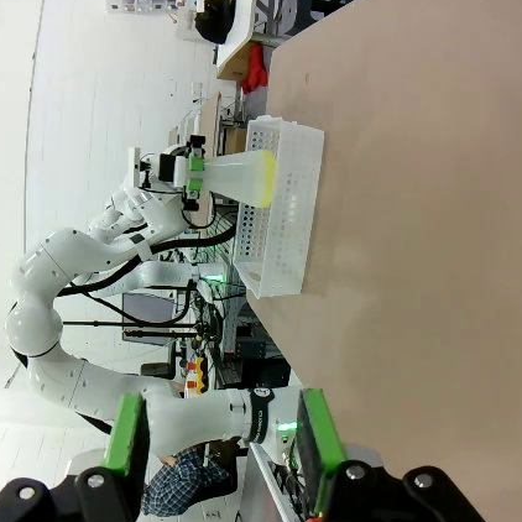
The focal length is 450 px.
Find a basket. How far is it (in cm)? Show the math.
Position in the image: (272, 239)
Edges: (267, 296), (287, 122)
Size in pixels = sqrt((287 - 267)^2 + (296 - 122)^2) = 175 px
Actual size: about 27.4 cm
Distance from the camera = focal length * actual size / size in pixels = 450 * 27.4 / 175 = 70.5 cm
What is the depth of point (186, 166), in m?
0.742
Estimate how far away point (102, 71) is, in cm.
378.4
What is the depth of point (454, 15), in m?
0.322
